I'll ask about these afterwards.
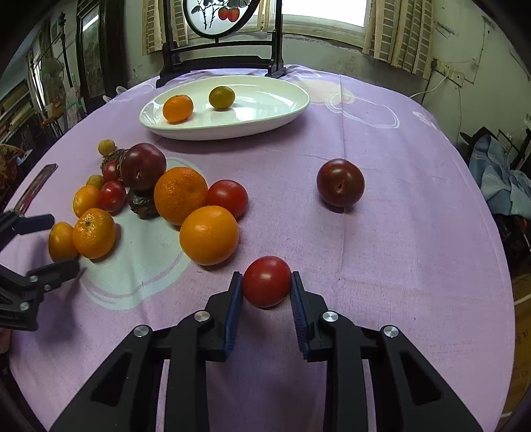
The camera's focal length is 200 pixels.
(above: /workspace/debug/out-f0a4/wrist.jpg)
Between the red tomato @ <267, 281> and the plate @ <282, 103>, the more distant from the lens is the plate.
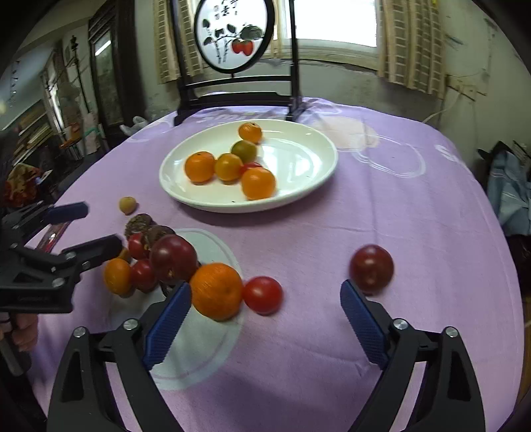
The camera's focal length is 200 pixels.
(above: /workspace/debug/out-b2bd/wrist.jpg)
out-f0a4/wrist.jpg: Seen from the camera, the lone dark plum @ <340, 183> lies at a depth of 148 millimetres.
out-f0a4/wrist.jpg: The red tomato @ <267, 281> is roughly 27 millimetres across.
